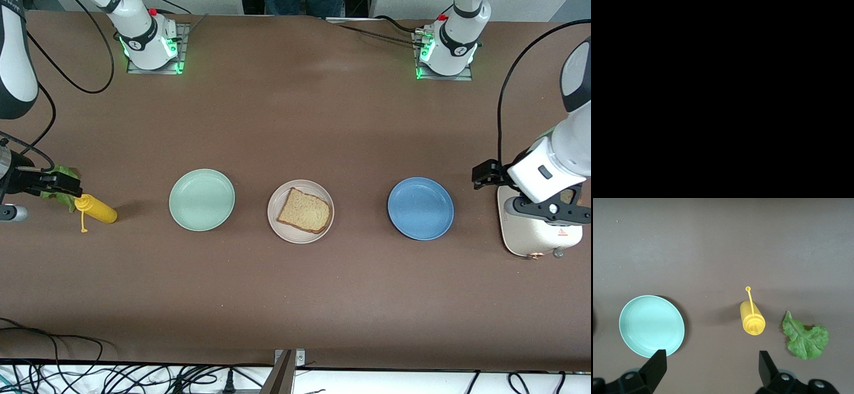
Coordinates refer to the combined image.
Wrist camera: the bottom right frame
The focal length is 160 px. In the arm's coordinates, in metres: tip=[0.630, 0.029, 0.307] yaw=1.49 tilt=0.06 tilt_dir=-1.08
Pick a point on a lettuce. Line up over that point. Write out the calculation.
Lettuce: at (805, 339)
Where the gripper would land: (724, 301)
Error right in the image ≈ 0.239 m
Error up in the image ≈ -0.113 m
Image right, in the arm's axes = (cos(yaw), sin(yaw)) = (cos(1.49), sin(1.49)) = (0.081, 0.997)
Image up, in the arm's axes = (-sin(yaw), cos(yaw)) = (-0.997, 0.081)
Move = error right × image right + error up × image up = 0.239 × (0.081, 0.997) + (-0.113) × (-0.997, 0.081) = (0.132, 0.229) m
New position = tip + move = (0.630, 0.029) + (0.132, 0.229) = (0.762, 0.258) m
Length of the move = √(0.132² + 0.229²) = 0.264 m
Lined up before moving (within 0.02 m)? 0.264 ≥ 0.02, so no
